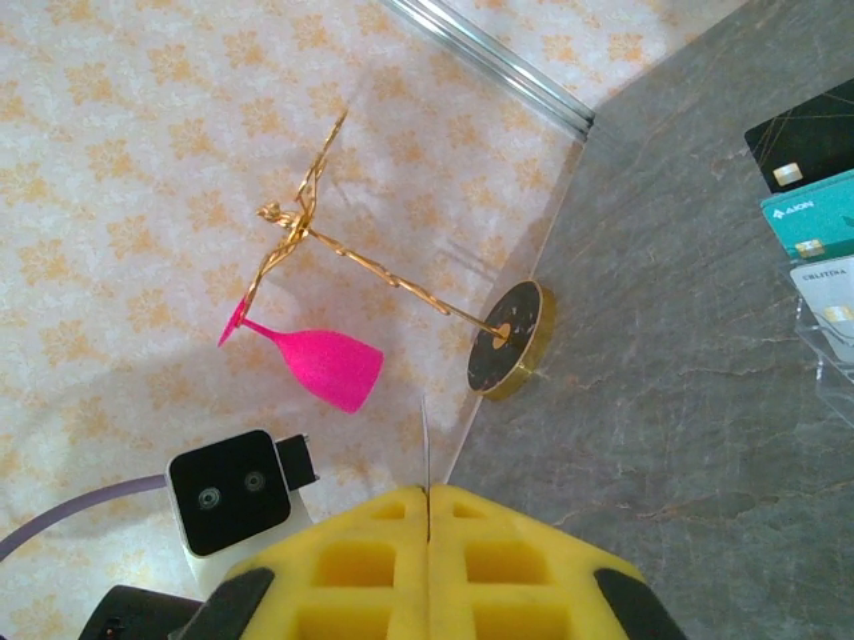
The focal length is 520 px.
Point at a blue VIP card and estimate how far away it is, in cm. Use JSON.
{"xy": [810, 219], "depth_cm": 23.6}
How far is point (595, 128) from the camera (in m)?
0.732
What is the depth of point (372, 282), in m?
0.716
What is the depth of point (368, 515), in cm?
7.8
